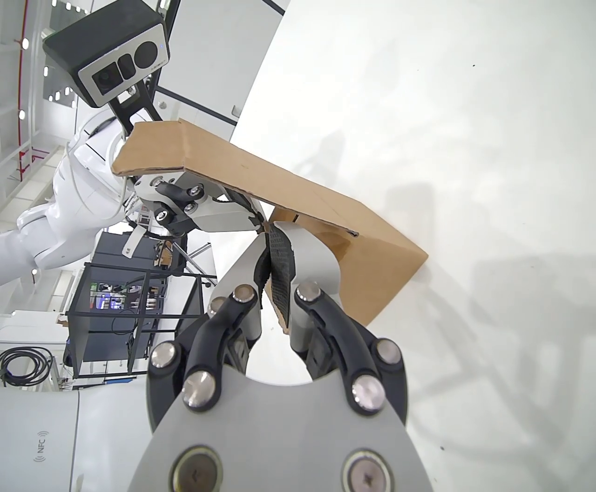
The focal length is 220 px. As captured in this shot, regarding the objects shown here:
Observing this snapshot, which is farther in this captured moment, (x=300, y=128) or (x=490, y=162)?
(x=300, y=128)

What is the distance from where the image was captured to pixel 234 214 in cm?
16.4

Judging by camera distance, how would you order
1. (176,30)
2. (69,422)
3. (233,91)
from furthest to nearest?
(233,91) > (176,30) > (69,422)

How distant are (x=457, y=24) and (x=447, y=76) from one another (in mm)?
44

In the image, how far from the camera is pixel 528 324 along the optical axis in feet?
0.337

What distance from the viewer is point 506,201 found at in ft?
0.392

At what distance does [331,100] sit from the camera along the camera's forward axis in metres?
0.271

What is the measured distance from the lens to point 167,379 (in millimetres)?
61

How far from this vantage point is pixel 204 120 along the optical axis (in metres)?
0.746

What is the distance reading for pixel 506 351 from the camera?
108mm

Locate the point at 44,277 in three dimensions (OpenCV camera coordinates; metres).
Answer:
(-5.554, 0.965, 4.681)

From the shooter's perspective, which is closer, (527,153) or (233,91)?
(527,153)

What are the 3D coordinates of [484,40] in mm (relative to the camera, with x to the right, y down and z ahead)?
(135, -136, 138)

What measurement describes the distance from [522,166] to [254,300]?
16.1cm

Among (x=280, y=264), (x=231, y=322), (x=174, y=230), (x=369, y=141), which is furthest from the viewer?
(x=369, y=141)

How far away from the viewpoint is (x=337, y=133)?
25.3 centimetres

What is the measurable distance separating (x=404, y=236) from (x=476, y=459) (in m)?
0.137

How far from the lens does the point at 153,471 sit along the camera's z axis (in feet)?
0.143

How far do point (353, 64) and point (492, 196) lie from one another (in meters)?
0.219

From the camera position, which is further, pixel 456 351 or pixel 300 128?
pixel 300 128

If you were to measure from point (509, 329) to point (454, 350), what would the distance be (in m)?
0.032

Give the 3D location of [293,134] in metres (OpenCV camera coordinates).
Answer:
(0.003, -0.150, 0.331)

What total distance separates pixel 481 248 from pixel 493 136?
70 millimetres
